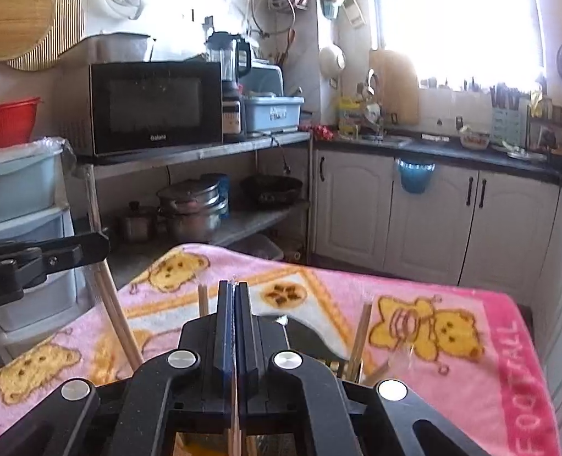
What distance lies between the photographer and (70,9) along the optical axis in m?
0.834

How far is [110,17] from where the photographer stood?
0.998 meters

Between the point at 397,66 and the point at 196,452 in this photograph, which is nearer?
the point at 196,452

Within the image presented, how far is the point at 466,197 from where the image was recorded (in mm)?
1342

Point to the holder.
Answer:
(324, 350)

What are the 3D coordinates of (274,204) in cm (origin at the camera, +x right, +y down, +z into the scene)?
(-3.0, -11.1, 160.6)

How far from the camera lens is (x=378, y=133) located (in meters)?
1.811

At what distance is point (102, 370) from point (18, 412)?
0.151m

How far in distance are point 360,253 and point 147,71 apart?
1350 millimetres

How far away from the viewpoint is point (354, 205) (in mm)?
1677

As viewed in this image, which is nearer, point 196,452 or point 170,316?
point 196,452

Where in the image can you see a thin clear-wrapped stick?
[235,447]

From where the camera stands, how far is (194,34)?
1.368 meters

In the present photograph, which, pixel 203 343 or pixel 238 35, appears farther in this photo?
pixel 238 35

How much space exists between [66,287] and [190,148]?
22.56 inches

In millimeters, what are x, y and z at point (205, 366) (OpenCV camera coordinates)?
(-19, 36, 81)

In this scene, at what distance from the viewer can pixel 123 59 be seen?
0.778 meters

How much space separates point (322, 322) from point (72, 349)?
422 millimetres

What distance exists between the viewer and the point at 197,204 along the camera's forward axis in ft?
3.693
